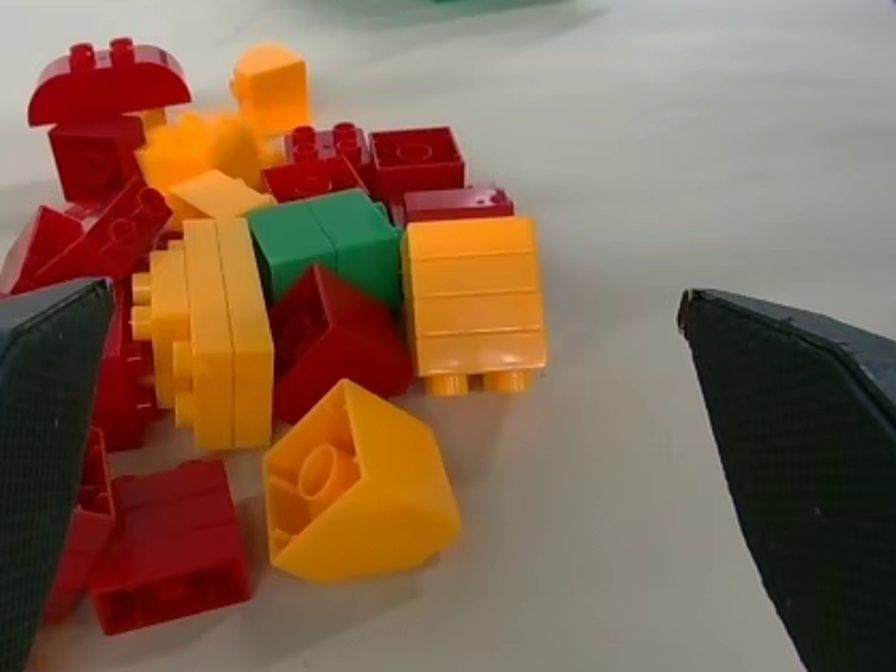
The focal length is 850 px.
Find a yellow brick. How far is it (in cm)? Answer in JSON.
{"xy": [469, 304], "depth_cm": 20.5}
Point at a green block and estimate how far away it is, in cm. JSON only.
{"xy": [332, 238], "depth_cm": 22.3}
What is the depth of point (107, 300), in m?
0.10
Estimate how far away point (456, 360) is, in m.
0.20
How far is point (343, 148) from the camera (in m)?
0.27
